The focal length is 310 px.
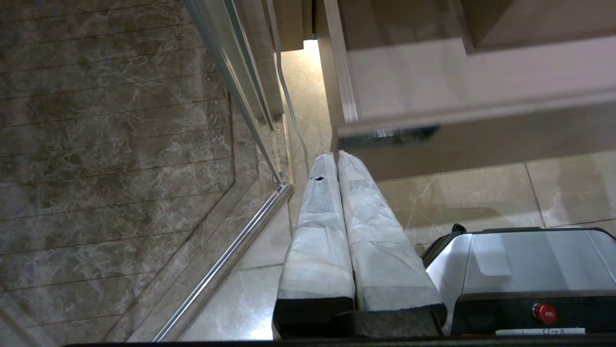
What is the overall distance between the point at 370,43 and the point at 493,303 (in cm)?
46.5

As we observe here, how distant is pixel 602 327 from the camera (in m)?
0.447

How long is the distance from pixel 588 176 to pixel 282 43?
0.793 metres

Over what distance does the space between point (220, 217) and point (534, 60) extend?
68.7 centimetres

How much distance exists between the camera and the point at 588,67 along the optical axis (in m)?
0.514

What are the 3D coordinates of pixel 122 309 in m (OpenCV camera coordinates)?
(-0.387, 0.270, 0.669)

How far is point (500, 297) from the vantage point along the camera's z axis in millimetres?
464

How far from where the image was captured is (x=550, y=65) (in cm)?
52.3

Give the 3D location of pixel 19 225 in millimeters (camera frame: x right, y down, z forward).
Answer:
(-658, 96, 726)

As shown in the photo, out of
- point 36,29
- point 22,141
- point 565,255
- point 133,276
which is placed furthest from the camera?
point 36,29

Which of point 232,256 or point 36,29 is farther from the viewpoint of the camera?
point 36,29

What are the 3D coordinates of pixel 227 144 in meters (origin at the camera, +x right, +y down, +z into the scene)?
(-0.192, -0.094, 0.780)

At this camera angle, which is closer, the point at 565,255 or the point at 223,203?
the point at 565,255

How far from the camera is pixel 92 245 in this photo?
27.75 inches

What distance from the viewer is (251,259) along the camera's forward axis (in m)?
0.714

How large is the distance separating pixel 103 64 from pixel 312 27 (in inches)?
24.23

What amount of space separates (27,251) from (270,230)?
0.547 metres

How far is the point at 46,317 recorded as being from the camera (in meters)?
0.673

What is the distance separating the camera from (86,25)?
2.824 ft

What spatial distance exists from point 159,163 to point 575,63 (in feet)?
2.823

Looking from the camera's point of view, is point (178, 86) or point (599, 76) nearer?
point (599, 76)

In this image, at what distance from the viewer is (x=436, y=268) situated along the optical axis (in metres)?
0.477

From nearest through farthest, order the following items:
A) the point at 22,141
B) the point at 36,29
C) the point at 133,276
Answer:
the point at 133,276
the point at 22,141
the point at 36,29
